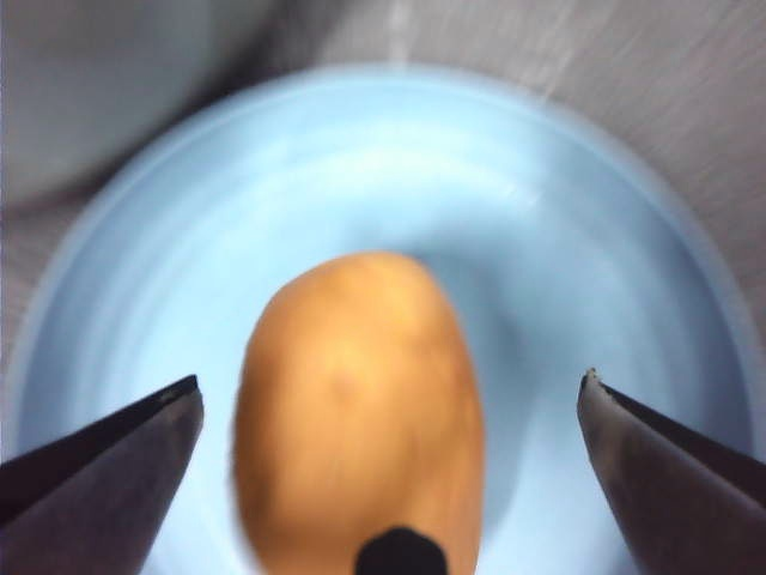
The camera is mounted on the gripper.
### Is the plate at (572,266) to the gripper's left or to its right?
right

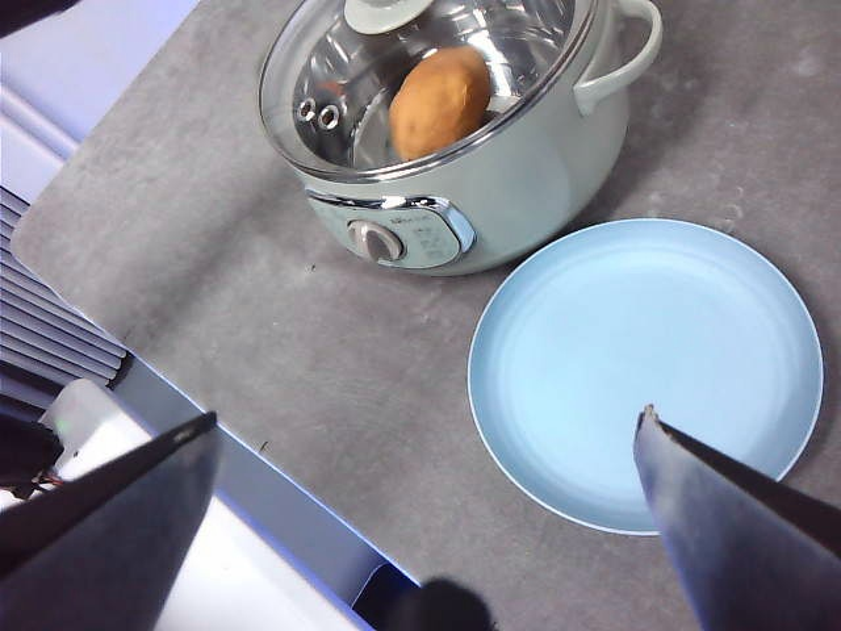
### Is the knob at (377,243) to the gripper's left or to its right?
left

